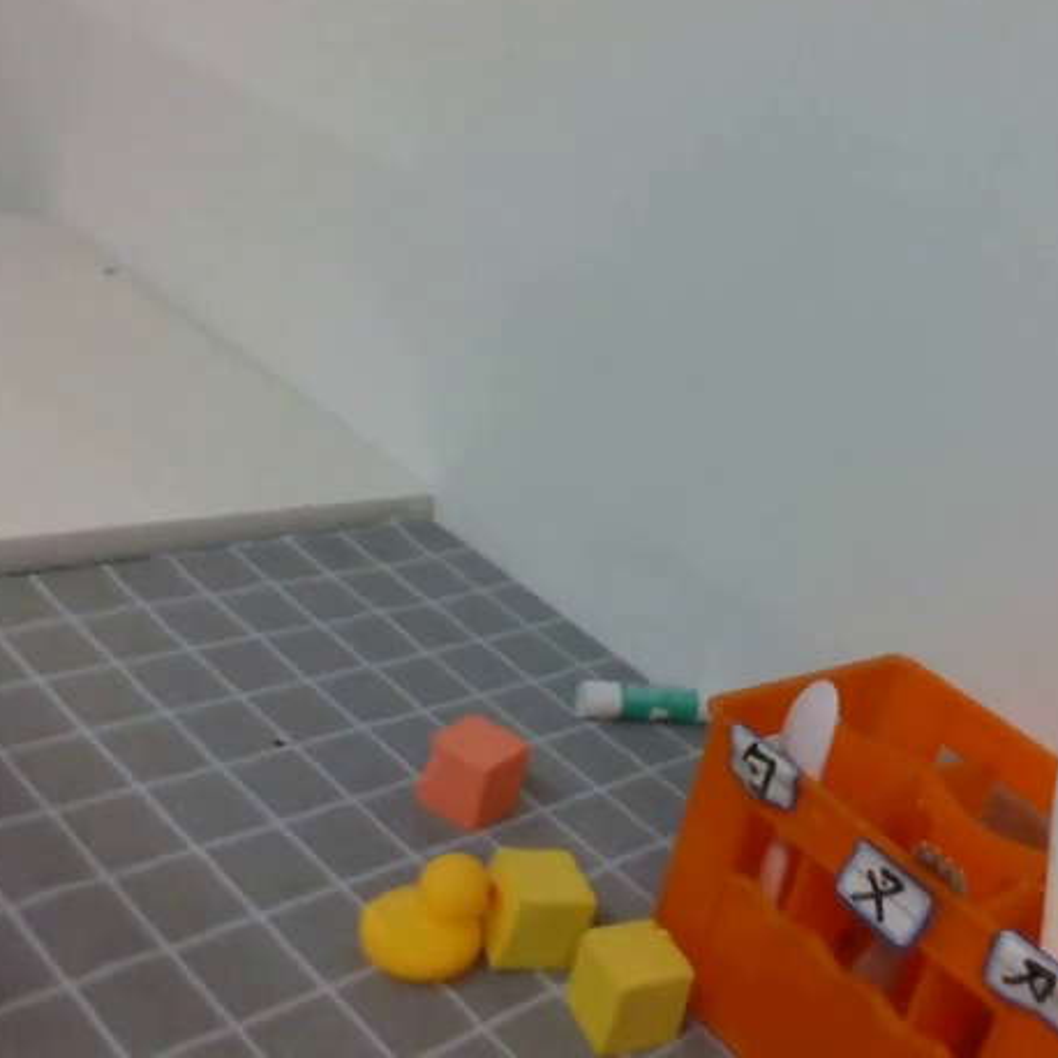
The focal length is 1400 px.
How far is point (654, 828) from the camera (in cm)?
68.8
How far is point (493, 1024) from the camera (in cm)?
55.1
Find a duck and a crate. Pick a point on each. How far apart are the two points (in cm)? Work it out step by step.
Duck: pixel (416, 929), depth ~ 55.9 cm
Crate: pixel (925, 763), depth ~ 62.2 cm
Difference across the image ~ 21.8 cm
Depth difference = 62.2 - 55.9 = 6.3 cm
Distance = sqrt(difference across the image**2 + depth difference**2) = sqrt(21.8**2 + 6.3**2) = 22.7 cm
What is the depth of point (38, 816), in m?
0.596
